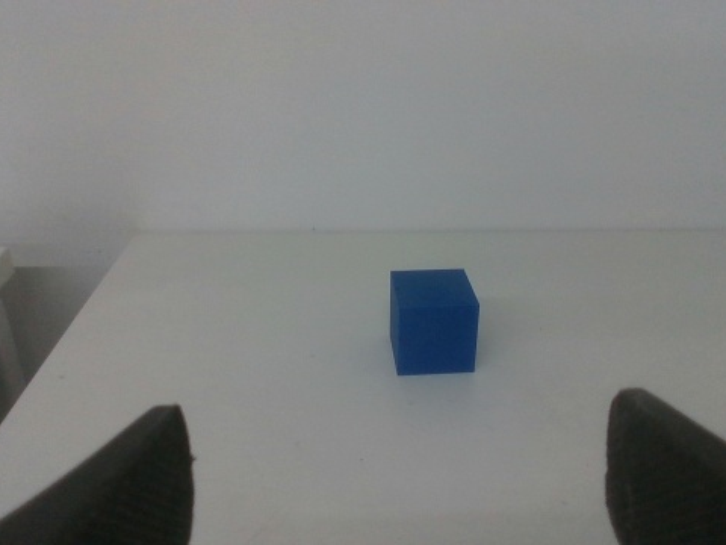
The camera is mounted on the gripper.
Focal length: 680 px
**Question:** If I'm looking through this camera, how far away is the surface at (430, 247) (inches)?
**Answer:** 24.4 inches

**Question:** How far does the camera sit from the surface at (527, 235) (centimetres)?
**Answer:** 63.9 centimetres

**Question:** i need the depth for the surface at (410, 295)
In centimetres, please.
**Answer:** 42.1 centimetres

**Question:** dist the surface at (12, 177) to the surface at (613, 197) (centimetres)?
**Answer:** 55.1 centimetres

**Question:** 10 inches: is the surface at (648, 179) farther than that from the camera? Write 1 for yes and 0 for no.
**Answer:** 1

